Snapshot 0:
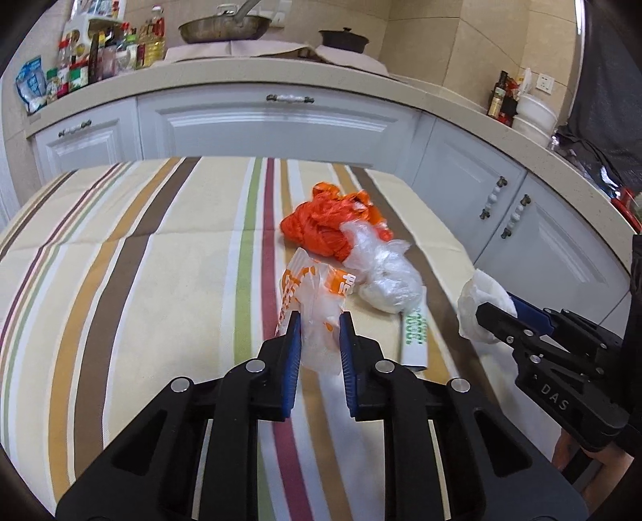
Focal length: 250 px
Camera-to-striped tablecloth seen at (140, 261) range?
0.184 m
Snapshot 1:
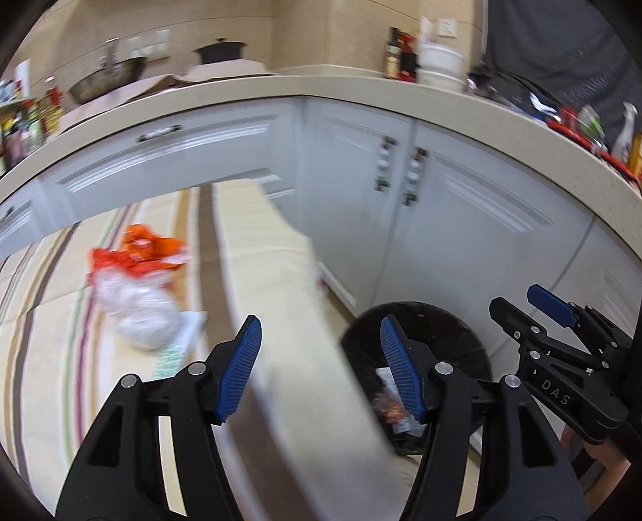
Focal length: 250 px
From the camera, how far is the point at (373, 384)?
0.387 m
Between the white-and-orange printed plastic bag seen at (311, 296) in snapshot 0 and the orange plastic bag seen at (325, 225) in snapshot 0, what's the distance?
0.080 m
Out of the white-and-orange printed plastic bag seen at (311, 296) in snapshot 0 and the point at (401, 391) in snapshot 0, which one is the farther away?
The white-and-orange printed plastic bag seen at (311, 296) in snapshot 0
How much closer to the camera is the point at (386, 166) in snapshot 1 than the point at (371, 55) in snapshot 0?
0.455 m
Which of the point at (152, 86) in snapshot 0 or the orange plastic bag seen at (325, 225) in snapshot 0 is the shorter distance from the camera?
The orange plastic bag seen at (325, 225) in snapshot 0
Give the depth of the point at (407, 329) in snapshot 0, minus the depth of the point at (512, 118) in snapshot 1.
-0.032 m
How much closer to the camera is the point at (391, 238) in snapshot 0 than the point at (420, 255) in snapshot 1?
0.276 m
